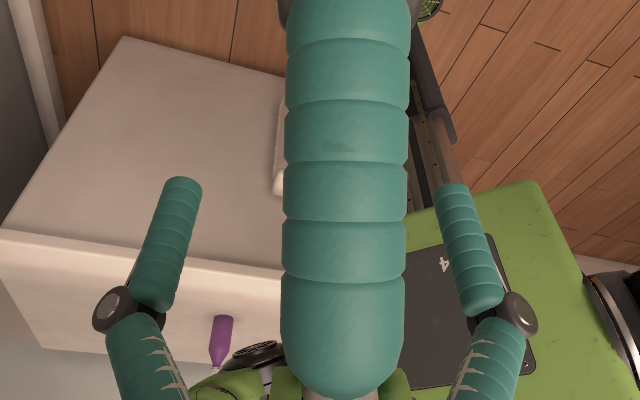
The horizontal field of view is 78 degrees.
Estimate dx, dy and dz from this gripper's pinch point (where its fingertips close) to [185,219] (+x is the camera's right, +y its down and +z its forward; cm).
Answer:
(-4.6, 3.0, 0.6)

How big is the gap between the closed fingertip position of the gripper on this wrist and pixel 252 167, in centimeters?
122.7

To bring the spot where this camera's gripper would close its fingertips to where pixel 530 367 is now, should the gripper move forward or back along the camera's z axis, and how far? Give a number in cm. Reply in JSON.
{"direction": "forward", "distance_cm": 17.9}

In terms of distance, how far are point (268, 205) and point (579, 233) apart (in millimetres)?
2340

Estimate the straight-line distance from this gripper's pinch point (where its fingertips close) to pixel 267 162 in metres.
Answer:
1.256

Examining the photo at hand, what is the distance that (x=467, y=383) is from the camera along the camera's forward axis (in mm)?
96

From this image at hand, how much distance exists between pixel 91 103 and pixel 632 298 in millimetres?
1447

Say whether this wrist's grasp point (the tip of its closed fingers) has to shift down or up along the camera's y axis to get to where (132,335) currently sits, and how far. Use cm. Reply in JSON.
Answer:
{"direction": "down", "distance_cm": 5.9}

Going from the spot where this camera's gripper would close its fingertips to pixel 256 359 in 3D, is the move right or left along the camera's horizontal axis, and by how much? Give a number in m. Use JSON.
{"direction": "left", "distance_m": 0.071}

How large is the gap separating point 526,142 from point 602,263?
147.5 cm

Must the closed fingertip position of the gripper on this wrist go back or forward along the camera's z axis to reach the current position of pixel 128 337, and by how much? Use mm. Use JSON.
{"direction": "back", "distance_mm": 24}

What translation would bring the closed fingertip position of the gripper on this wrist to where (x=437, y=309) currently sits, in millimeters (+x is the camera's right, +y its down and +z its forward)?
(108, 125, 240)

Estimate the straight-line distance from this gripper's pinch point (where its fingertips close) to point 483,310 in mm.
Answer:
76

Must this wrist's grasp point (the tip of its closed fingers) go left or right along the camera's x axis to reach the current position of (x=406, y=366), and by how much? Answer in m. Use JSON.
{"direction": "right", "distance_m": 0.076}

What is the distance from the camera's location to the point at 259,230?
3.875 ft

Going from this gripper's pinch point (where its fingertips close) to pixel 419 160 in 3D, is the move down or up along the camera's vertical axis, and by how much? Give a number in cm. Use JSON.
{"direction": "up", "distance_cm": 5.0}

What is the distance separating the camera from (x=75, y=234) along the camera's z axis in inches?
39.56

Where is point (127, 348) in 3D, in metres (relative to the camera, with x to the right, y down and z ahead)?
(-0.049, 0.038, 0.102)

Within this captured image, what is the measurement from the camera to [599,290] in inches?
12.87

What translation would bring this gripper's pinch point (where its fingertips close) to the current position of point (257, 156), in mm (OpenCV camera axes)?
(-216, -127, 1242)
